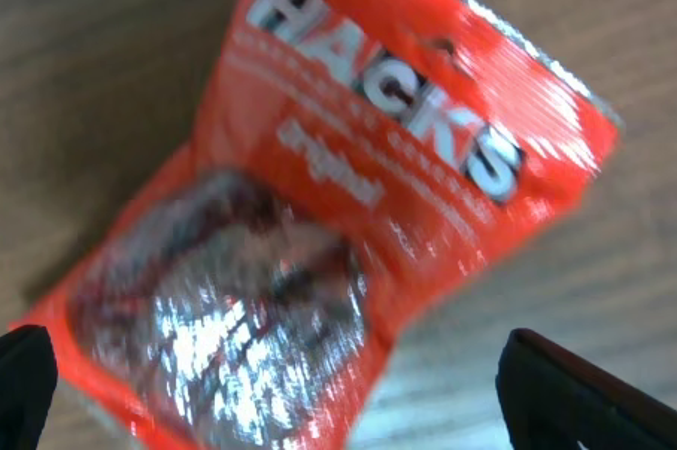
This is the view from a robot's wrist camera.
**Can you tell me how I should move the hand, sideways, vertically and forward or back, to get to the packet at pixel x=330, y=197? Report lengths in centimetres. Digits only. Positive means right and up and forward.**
(1.6, 1.2, 4.3)

